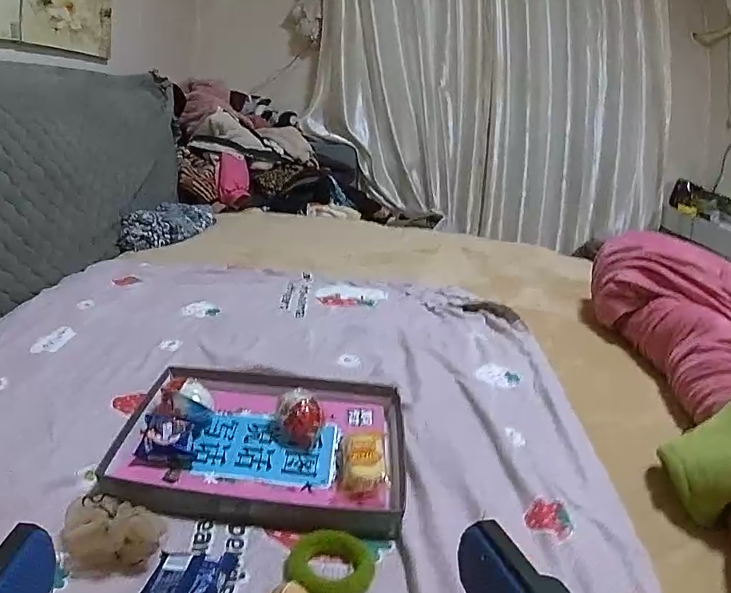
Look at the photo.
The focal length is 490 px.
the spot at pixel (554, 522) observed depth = 44.0cm
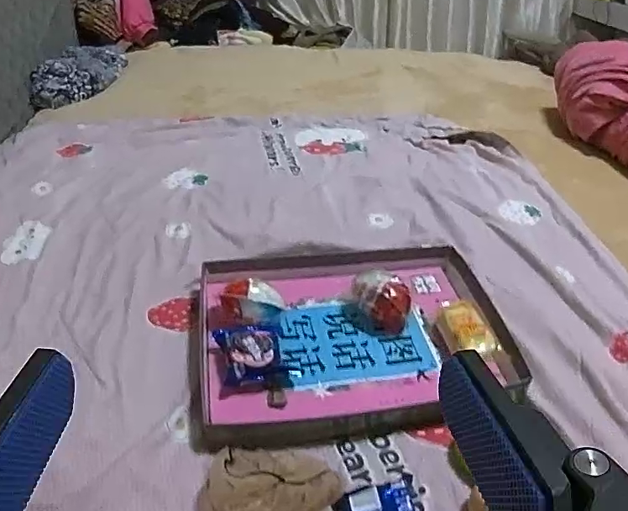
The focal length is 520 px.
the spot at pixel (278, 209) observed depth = 72.4cm
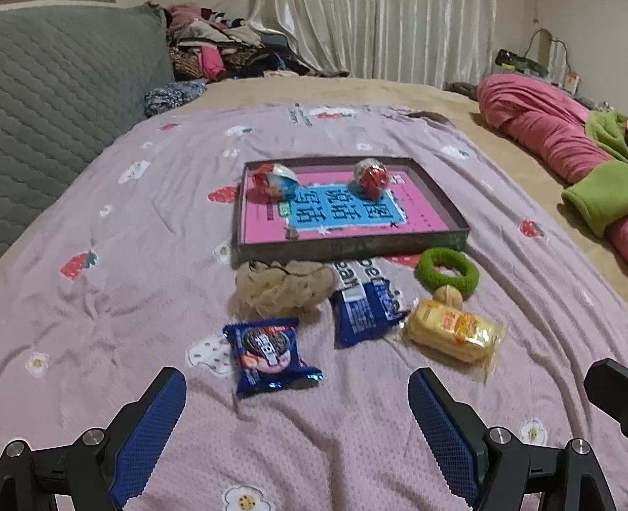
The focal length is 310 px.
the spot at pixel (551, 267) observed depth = 35.9cm
